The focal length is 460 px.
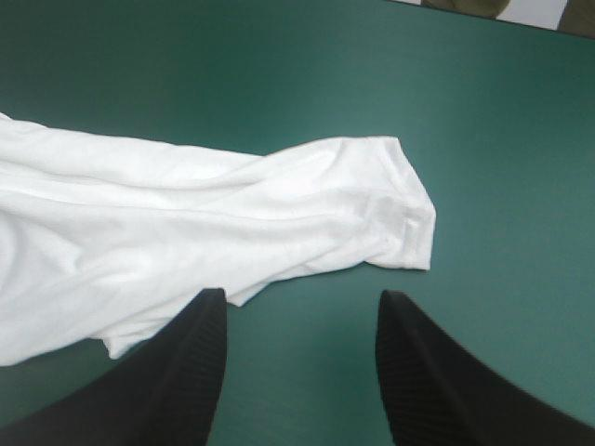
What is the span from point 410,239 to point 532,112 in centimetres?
14.9

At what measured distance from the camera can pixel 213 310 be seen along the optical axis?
0.344 ft

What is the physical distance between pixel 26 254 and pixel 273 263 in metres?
0.210

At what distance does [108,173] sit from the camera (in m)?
0.399

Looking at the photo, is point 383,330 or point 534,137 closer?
point 383,330

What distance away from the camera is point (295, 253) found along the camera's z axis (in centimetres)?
34.2

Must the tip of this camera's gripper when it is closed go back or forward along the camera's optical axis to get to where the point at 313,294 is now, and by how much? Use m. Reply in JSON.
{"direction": "forward", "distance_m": 0.229}

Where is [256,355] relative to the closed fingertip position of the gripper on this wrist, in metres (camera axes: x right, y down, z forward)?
(-0.031, 0.082, 0.220)

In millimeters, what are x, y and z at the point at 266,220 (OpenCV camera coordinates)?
(-23, 15, 350)

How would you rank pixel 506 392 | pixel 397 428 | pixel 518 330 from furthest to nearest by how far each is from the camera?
1. pixel 518 330
2. pixel 397 428
3. pixel 506 392

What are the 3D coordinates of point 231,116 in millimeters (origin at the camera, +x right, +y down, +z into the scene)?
(-58, -75, 408)

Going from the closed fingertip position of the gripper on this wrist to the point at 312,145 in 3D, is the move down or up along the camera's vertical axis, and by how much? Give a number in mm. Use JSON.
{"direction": "up", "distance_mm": 79}

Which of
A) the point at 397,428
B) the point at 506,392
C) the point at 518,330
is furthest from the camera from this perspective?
the point at 518,330

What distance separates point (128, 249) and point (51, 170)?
11.0cm

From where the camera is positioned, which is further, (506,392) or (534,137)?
(534,137)

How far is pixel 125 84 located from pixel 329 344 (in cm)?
29.8

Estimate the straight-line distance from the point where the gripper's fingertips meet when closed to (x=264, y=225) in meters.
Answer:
0.223

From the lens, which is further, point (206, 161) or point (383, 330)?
point (206, 161)

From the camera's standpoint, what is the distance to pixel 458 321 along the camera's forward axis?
33.3 centimetres

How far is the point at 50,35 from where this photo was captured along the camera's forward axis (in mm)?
459

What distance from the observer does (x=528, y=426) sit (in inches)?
2.52

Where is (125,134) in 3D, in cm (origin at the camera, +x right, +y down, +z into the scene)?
(-15.3, -6.0, 41.3)

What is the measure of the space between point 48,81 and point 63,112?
0.041 meters

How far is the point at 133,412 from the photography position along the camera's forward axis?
67 millimetres

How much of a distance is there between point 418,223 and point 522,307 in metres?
0.092

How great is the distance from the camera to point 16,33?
46.5 centimetres

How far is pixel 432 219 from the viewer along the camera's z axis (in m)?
0.350
